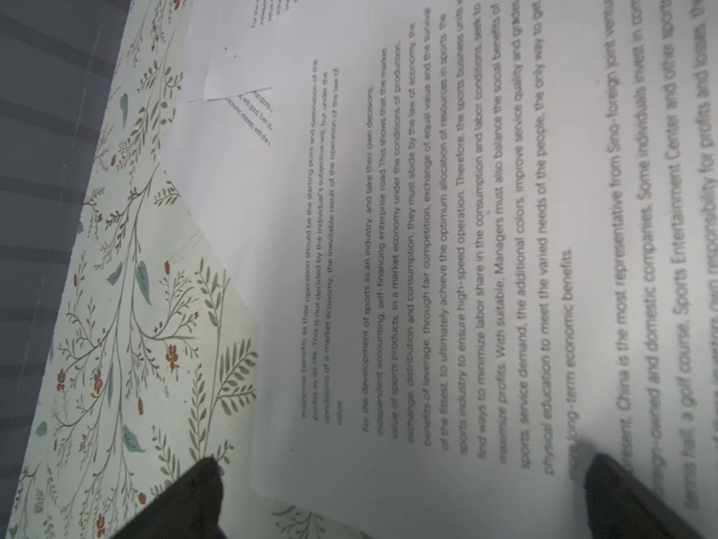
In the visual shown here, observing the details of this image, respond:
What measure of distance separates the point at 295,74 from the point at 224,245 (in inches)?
3.50

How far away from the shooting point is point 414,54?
13.6 cm

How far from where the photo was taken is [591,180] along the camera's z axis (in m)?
0.095

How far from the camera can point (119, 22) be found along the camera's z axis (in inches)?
13.95

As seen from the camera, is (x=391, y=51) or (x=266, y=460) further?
(x=266, y=460)

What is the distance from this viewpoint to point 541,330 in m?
0.101

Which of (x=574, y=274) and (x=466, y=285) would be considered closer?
(x=574, y=274)

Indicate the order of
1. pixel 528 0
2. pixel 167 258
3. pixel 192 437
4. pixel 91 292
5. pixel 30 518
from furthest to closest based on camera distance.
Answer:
pixel 30 518, pixel 91 292, pixel 167 258, pixel 192 437, pixel 528 0

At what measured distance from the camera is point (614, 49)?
9.3 centimetres

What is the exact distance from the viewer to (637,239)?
3.43 inches

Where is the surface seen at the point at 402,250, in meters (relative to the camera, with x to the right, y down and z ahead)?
(0.017, -0.006, 0.134)

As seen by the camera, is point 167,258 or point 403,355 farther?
point 167,258

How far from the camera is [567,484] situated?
94mm

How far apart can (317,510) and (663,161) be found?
0.533ft

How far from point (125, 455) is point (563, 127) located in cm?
30.4

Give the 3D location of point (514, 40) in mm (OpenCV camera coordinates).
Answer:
(50, -68, 112)

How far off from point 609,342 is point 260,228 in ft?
0.503

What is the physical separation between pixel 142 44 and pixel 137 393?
0.769 feet

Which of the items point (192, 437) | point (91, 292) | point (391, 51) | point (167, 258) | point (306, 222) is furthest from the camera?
point (91, 292)

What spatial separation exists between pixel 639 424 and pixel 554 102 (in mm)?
85

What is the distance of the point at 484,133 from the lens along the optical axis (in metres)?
0.116

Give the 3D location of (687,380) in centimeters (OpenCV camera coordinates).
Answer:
(7.8, 2.5, 7.9)

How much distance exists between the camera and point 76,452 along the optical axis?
1.023ft
